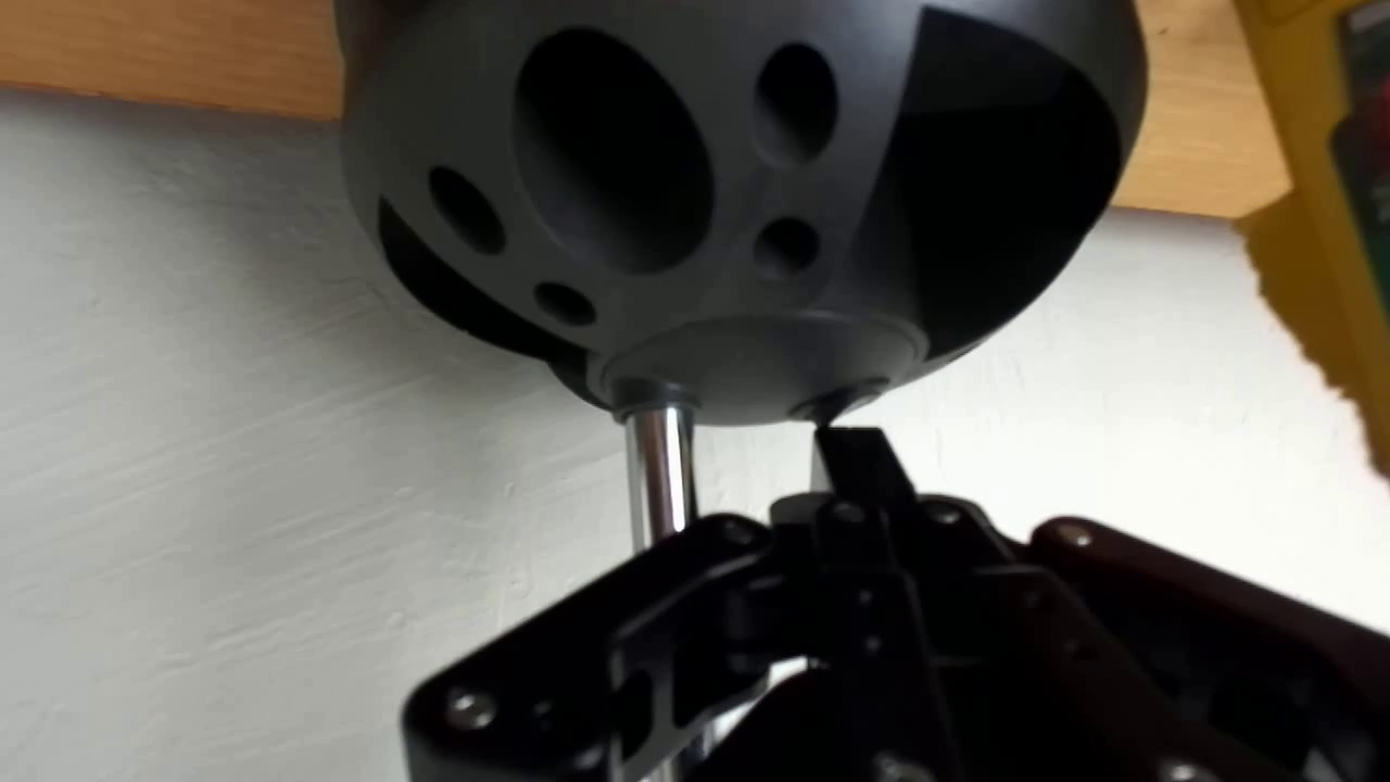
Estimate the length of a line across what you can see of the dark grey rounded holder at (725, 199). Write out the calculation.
Actual size ≈ 15.1 cm
Edges: (357, 211), (1101, 211)
Apparent size = 1101 - 357 = 744 px
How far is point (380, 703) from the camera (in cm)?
20.9
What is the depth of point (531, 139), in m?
0.12
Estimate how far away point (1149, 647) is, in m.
0.11
